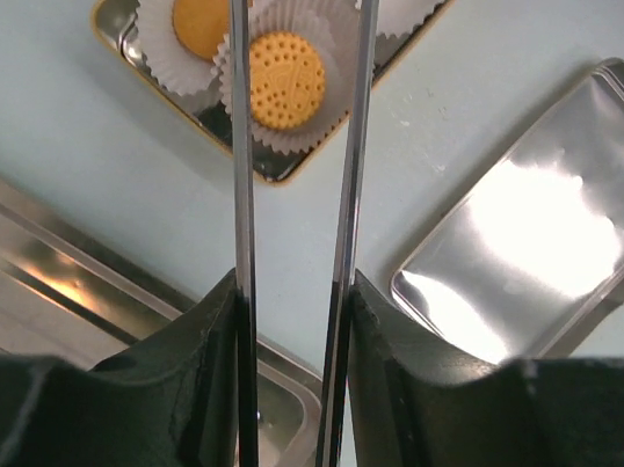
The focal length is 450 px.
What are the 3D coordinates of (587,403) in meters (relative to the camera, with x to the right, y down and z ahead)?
(0.020, 0.012, 0.033)

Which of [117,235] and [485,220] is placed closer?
[117,235]

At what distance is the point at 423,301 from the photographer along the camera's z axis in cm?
27.8

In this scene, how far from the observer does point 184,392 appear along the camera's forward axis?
6.9cm

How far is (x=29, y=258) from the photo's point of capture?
0.799 ft

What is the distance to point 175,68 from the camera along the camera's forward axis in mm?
224

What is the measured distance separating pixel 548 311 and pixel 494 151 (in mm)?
108

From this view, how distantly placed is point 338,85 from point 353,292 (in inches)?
6.20

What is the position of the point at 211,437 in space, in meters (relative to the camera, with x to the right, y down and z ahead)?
(-0.020, 0.040, 0.088)

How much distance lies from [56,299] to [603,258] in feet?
1.088

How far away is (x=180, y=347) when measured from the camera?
0.084 meters

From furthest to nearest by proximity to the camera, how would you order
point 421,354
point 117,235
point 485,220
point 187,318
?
point 485,220, point 117,235, point 187,318, point 421,354

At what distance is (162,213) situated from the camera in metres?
0.251

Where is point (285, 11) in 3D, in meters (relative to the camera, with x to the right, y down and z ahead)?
(-0.013, -0.112, 0.225)

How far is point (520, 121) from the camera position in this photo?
0.271 meters

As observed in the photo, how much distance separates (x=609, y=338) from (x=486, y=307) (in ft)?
0.296

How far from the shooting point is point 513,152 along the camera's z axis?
0.273 metres

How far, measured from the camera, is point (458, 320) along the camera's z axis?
0.283 meters

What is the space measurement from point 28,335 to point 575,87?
0.348 m

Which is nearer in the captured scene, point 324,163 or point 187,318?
point 187,318

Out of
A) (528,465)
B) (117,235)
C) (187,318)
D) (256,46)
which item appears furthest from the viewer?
(117,235)

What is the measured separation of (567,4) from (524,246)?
0.145m
